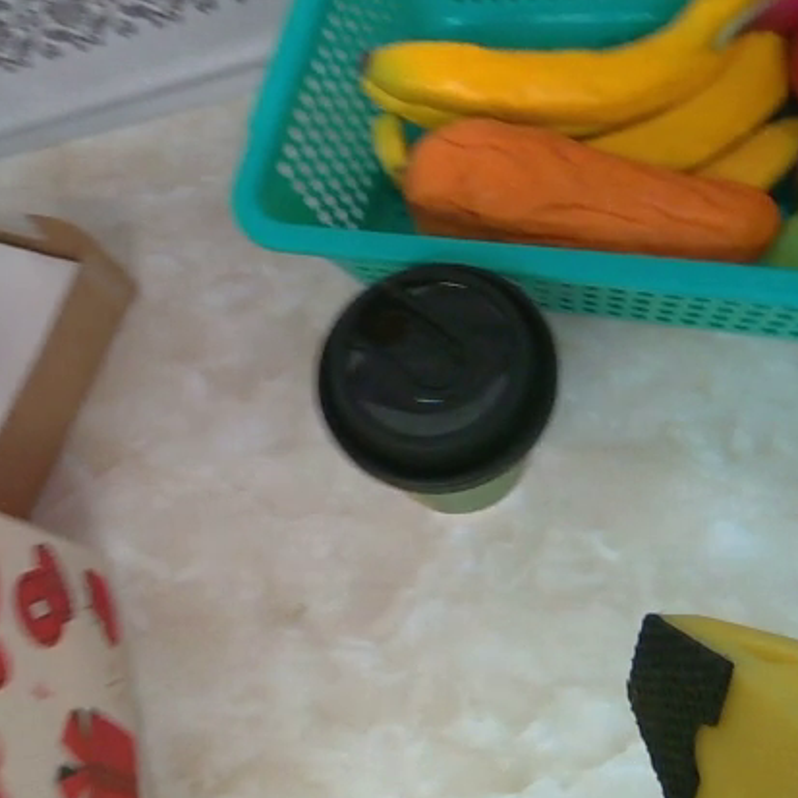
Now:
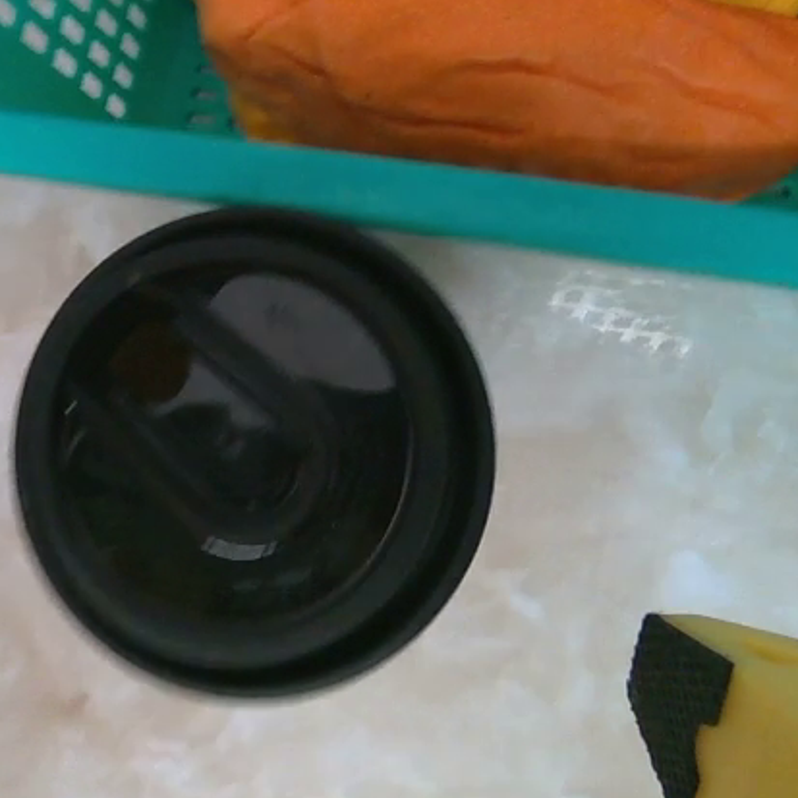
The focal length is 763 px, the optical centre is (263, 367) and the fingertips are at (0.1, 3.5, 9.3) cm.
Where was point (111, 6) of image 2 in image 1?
[349, 189]
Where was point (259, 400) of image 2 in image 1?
[441, 341]
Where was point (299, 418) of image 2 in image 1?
[460, 346]
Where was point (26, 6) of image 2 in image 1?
[308, 186]
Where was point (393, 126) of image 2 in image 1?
[512, 238]
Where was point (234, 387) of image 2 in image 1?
[429, 336]
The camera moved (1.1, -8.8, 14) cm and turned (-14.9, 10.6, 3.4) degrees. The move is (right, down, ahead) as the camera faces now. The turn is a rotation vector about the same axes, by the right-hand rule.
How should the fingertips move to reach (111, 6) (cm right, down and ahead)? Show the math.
Match in image 1: (349, 189)
Lens distortion: small
With the camera's turn undone = (349, 189) rotated by (14.9, -10.6, -3.4) degrees = (190, -40)
Parallax in x = 190 - 111 = 79 px
Pixels from centre = 190 - 263 = -73 px
Depth = (focal length * move right - pixels from centre * move ahead) / parallax = (763 * 1.1 - (-73) * 14) / 79 = (839.3 - (-1022)) / 79 = 1861.3 / 79 = 23.6 cm
Right of the camera = (x - centre x) * depth / focal length = (111 - 263) * 23.6 / 763 = -4.7 cm
Down from the camera = (y - centre y) * depth / focal length = (6 - 367) * 23.6 / 763 = -11.2 cm
From the fingertips = (right, down, depth) - fingertips = (-4.7, -11.2, 23.6) - (0.1, 3.5, 9.3) = (-4.8, -14.7, 14.3) cm
Between the fingers? no
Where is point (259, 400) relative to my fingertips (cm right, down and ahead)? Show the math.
Match in image 1: (441, 341)
Lens distortion: small
With the camera's turn undone = (441, 341) rotated by (14.9, -10.6, -3.4) degrees = (293, 132)
Parallax in y = 132 - 400 = -268 px
Pixels from centre = 132 - 367 = -235 px
Depth = (focal length * move down - pixels from centre * move ahead) / parallax = (763 * (-8.8) - (-235) * 14) / (-268) = (-6714.4 - (-3290)) / (-268) = -3424.4 / (-268) = 12.8 cm
Right of the camera = (x - centre x) * depth / focal length = (259 - 263) * 12.8 / 763 = -0.1 cm
Down from the camera = (y - centre y) * depth / focal length = (400 - 367) * 12.8 / 763 = 0.6 cm
From the fingertips = (right, down, depth) - fingertips = (-0.1, 0.6, 12.8) - (0.1, 3.5, 9.3) = (-0.2, -2.9, 3.5) cm
Between the fingers? no
